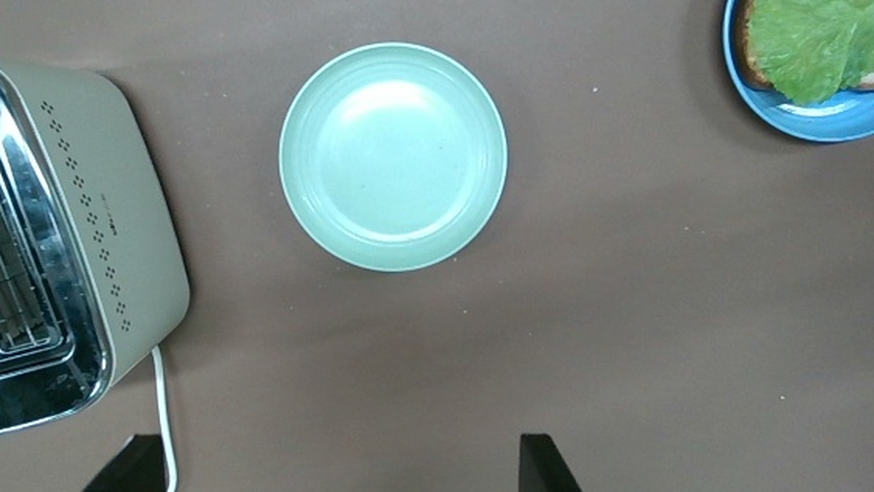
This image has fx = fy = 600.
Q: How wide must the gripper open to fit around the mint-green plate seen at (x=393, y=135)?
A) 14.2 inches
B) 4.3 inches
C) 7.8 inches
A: C
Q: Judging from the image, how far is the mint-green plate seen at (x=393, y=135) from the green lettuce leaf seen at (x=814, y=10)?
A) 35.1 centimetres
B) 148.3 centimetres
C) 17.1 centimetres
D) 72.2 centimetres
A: A
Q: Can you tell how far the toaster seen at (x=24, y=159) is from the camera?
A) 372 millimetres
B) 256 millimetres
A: A
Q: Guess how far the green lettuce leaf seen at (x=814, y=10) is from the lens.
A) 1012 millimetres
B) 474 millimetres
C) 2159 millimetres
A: B
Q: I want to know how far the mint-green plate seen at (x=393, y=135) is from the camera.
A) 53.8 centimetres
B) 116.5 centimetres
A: A
